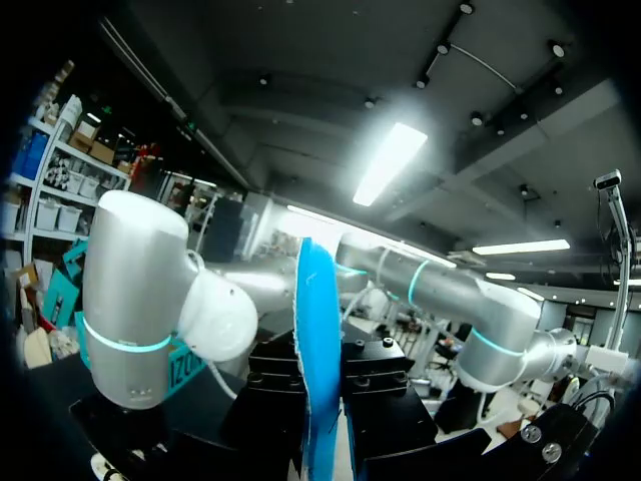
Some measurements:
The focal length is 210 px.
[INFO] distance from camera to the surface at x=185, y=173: 386.6 centimetres
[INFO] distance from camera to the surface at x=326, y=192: 600.5 centimetres
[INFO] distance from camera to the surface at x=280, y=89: 236.3 centimetres
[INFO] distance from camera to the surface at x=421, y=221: 551.0 centimetres
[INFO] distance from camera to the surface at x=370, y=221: 592.3 centimetres
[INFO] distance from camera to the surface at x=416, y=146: 160.9 centimetres
